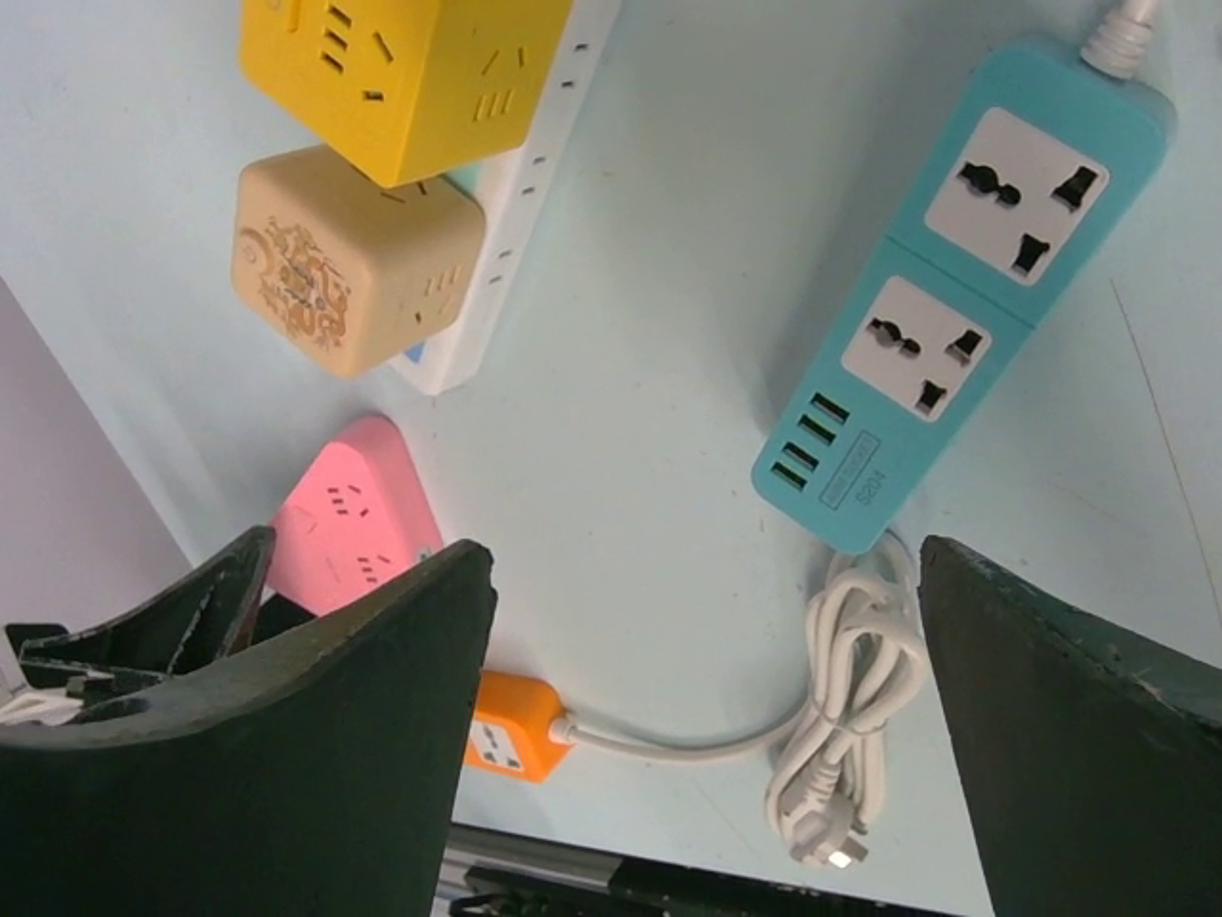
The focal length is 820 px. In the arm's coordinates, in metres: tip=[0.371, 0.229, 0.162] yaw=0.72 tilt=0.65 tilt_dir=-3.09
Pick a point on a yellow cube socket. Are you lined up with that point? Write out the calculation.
Yellow cube socket: pixel (411, 77)
Going straight down, the gripper lands at: (913, 354)
Gap right in the image ≈ -0.116 m
Gap up in the image ≈ 0.074 m
Image right, in the arm's axes = (cos(yaw), sin(yaw)) = (cos(0.72), sin(0.72)) = (0.752, 0.659)
Image up, in the arm's axes = (-sin(yaw), cos(yaw)) = (-0.659, 0.752)
Move = gap right * image right + gap up * image up = -0.116 * (0.752, 0.659) + 0.074 * (-0.659, 0.752) = (-0.136, -0.021) m
Goal = tip + move = (0.371, 0.229) + (-0.136, -0.021) = (0.235, 0.208) m
Length of the move = sqrt((-0.136)^2 + (-0.021)^2) = 0.138 m
Lined up (within 0.02 m)? 0.138 >= 0.02, so no
